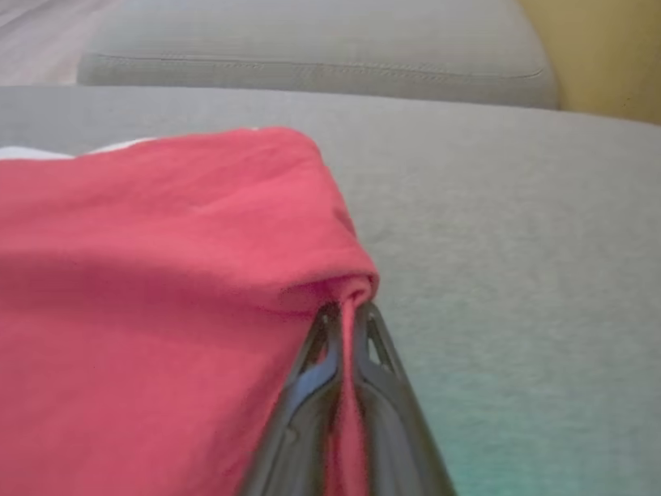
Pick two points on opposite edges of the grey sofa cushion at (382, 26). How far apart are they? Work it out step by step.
Actual size ≈ 51.8 cm
Edges: (115, 12), (535, 34)
Size in pixels = √((535 - 115)² + (34 - 12)²) = 421 px
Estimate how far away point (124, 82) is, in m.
0.423
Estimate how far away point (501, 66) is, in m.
0.426
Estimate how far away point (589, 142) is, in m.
0.260
